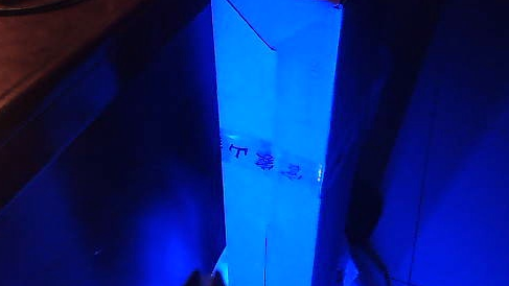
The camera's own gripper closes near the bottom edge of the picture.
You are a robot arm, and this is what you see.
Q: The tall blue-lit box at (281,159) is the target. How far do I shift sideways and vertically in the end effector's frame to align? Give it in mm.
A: Move the gripper 33 mm to the right and 215 mm down.
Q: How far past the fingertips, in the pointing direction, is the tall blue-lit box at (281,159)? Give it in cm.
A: Still 30.2 cm.
